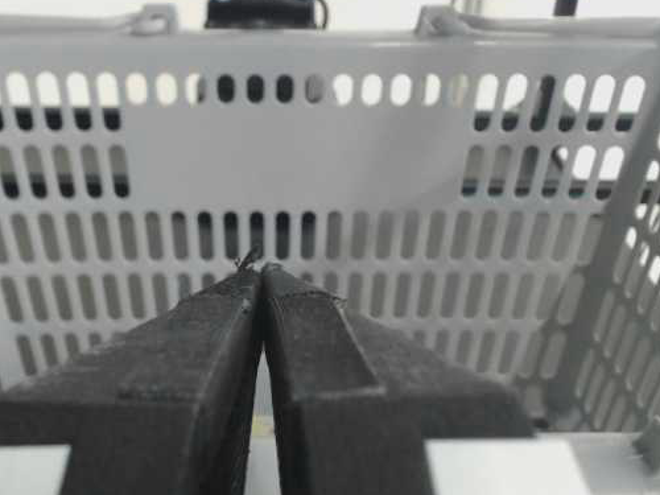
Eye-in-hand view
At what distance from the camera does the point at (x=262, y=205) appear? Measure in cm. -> 46.0
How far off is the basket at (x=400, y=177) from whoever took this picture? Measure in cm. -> 46.0
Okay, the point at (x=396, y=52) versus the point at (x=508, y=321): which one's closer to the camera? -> point at (x=396, y=52)
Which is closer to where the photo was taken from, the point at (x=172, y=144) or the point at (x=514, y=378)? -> point at (x=172, y=144)
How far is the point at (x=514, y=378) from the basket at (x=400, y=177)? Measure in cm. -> 19.4
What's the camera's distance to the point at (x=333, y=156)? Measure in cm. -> 44.7
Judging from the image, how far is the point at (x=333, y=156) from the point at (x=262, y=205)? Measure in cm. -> 4.8
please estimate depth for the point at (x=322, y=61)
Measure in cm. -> 39.7
